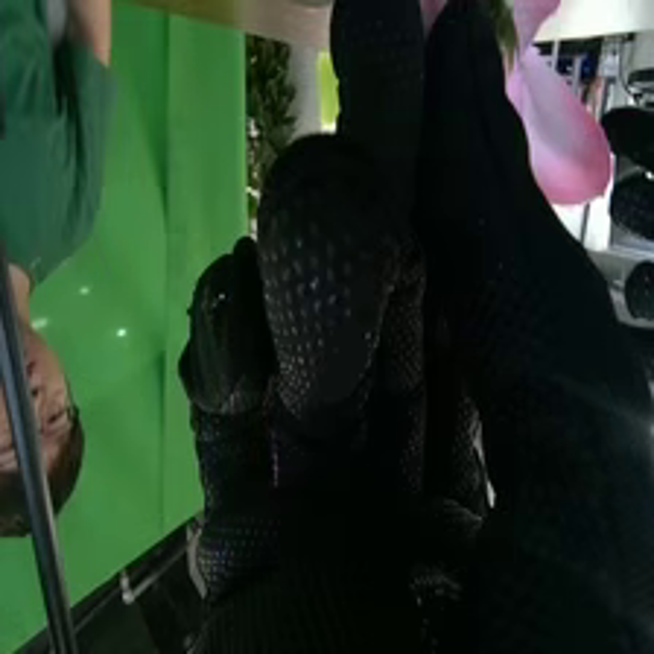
Depth of the spot at (100, 401) from the viewer? In centimetres, please. Return JSON.
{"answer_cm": 97.2}

If I'm looking through this camera, how far away is the spot at (36, 232)? In centimetres, please. Return JSON.
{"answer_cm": 61.8}

What distance separates the spot at (68, 345) from the camera? In centimetres, please. Return JSON.
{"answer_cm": 89.5}

Which one is deeper in the image, the spot at (185, 468) or the spot at (56, 454)? Return JSON.
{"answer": "spot at (185, 468)"}

